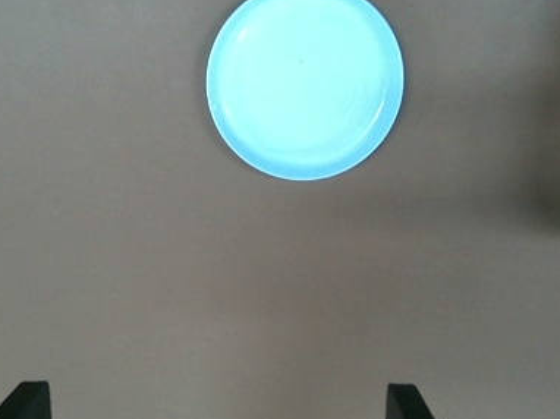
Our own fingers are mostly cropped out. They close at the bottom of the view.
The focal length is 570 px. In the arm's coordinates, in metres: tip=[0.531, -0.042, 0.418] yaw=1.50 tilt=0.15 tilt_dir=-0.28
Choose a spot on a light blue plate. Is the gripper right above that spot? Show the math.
Light blue plate: at (305, 71)
Going straight down, the gripper lands at: (256, 165)
Gap right in the image: about 0.049 m
Gap up in the image: about 0.091 m
Image right, in the arm's axes = (cos(yaw), sin(yaw)) = (cos(1.50), sin(1.50)) = (0.071, 0.997)
Image up, in the arm's axes = (-sin(yaw), cos(yaw)) = (-0.997, 0.071)
Move = gap right * image right + gap up * image up = 0.049 * (0.071, 0.997) + 0.091 * (-0.997, 0.071) = (-0.087, 0.055) m
New position = tip + move = (0.531, -0.042) + (-0.087, 0.055) = (0.444, 0.013) m
Length of the move = sqrt((-0.087)^2 + 0.055^2) = 0.103 m
Lined up (within 0.02 m)? 0.103 >= 0.02, so no
